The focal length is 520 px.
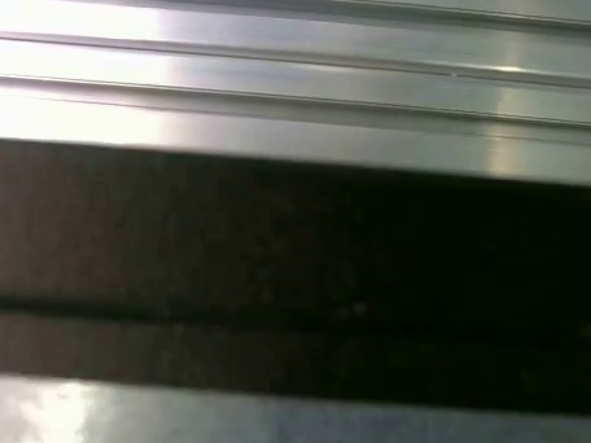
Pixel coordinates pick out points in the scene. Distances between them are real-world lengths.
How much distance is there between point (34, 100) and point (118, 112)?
0.03 metres

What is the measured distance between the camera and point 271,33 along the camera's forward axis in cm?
20.2

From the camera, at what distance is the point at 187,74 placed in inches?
7.98

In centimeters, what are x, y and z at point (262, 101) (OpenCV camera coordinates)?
(-1.3, -4.7, 20.6)

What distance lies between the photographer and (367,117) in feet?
0.68

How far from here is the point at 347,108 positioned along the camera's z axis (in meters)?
0.20

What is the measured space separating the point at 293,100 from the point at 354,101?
0.078ft

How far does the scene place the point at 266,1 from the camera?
0.661 ft

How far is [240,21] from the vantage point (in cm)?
20.2

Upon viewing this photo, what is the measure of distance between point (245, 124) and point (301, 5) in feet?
0.16

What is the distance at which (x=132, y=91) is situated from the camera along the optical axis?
206 millimetres

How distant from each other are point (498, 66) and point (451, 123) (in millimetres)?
27

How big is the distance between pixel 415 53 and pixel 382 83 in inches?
0.65

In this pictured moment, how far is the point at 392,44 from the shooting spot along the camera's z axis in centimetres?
20.0

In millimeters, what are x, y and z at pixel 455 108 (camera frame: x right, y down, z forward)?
(62, -44, 201)

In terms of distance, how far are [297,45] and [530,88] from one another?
0.09 m

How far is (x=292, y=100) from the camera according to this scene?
20.5cm

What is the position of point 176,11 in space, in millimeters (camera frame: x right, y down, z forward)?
(-45, -80, 202)
